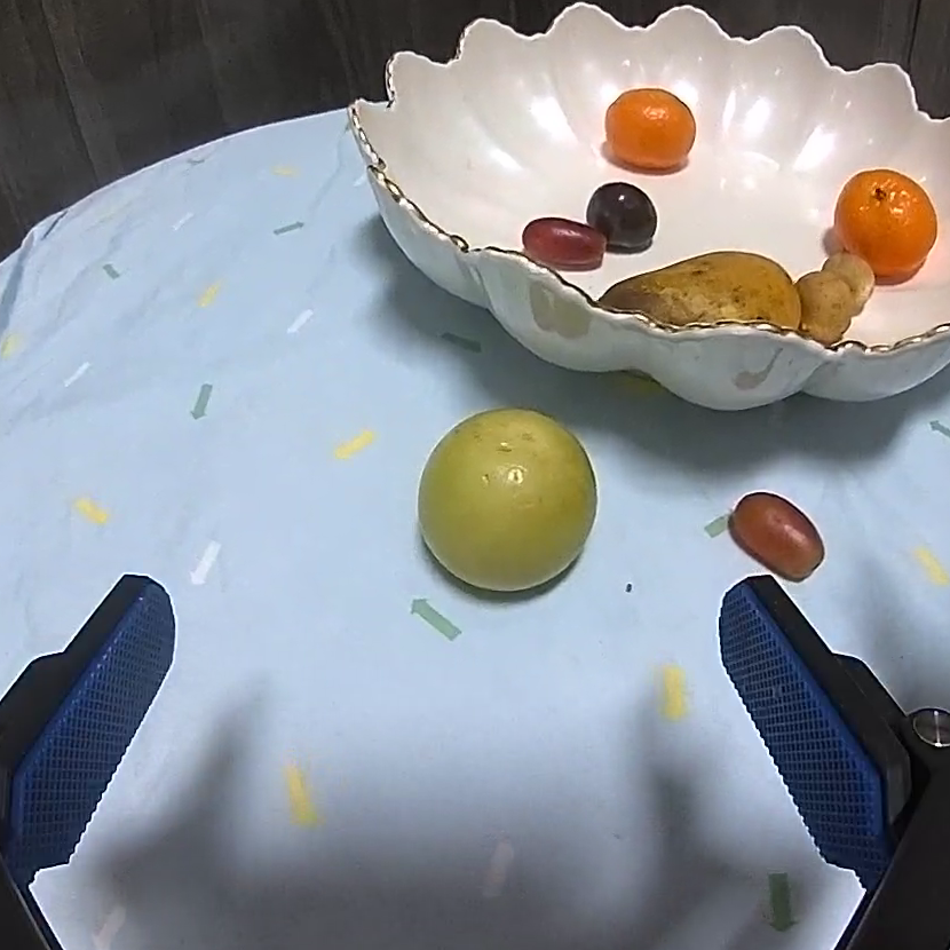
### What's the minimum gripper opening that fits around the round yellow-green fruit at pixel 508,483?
44 mm

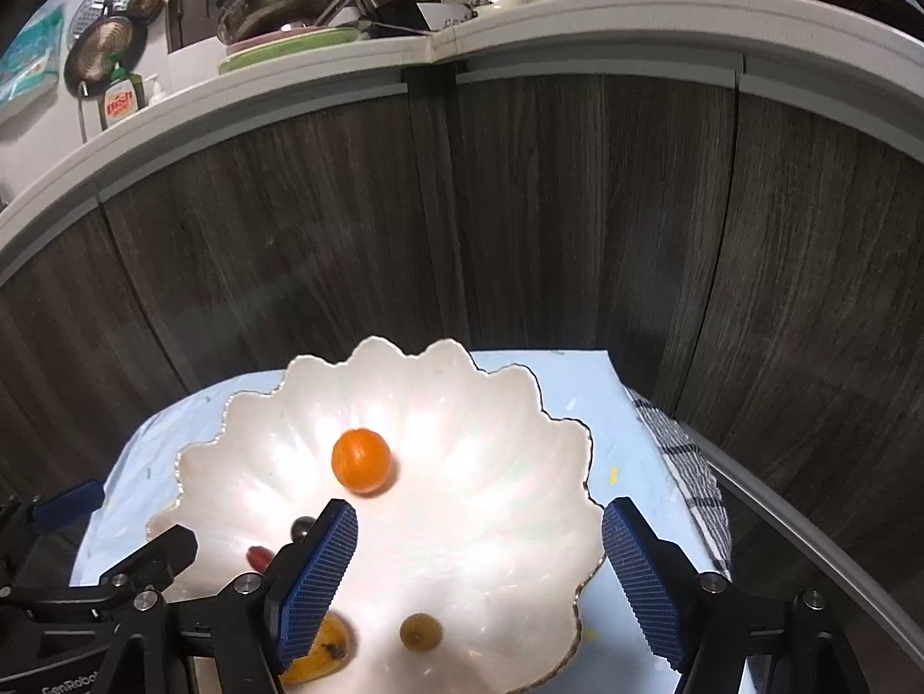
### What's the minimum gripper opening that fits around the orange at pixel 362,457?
42 mm

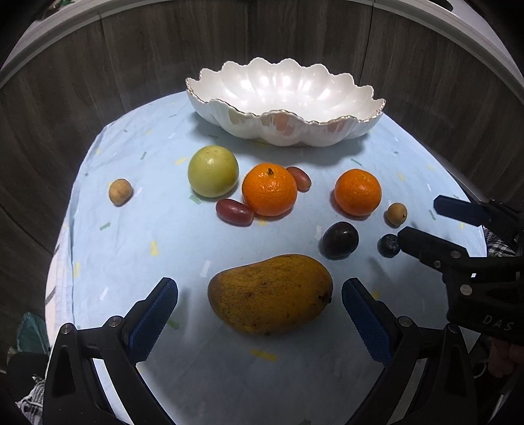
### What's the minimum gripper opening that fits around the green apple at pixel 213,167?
45 mm

